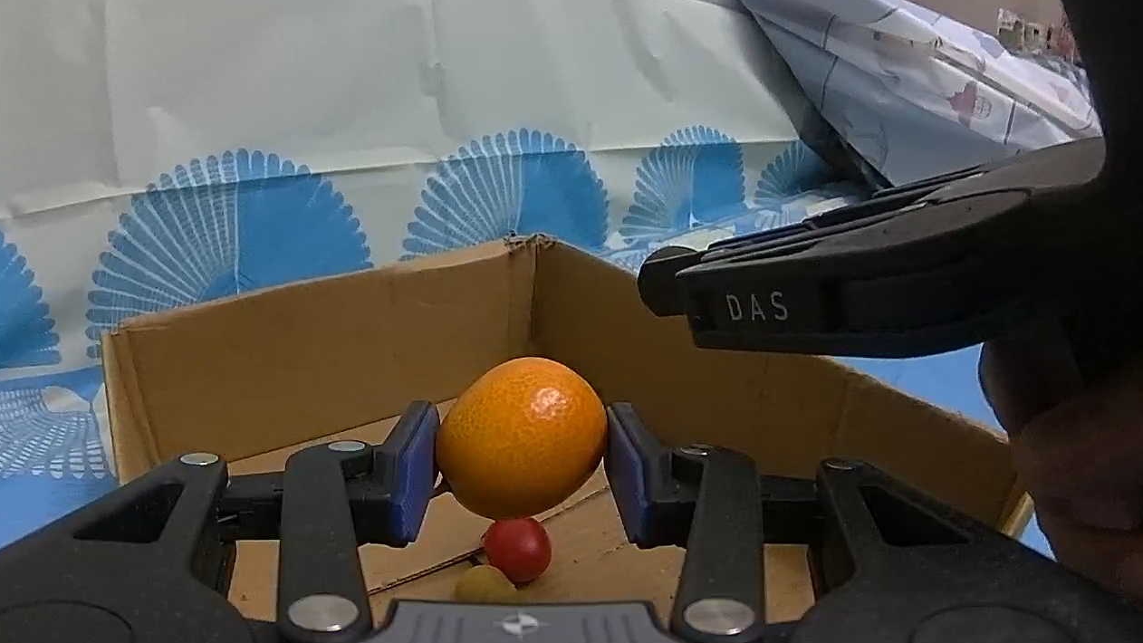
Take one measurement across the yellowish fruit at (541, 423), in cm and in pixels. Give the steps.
True size ≈ 3.6 cm
Endpoints: (453, 494), (589, 385)
Size in the image = √((589 − 453)² + (494 − 385)²) = 174 px
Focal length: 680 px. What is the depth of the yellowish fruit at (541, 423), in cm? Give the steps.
Distance from the camera = focal length × true size ÷ size in the image = 680 × 3.6 ÷ 174 = 14.1 cm
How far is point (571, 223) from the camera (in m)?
0.775
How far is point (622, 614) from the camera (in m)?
0.061
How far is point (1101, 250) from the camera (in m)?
0.079
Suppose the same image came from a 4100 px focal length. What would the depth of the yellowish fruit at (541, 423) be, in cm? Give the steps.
Distance from the camera = focal length × true size ÷ size in the image = 4100 × 3.6 ÷ 174 = 84.8 cm
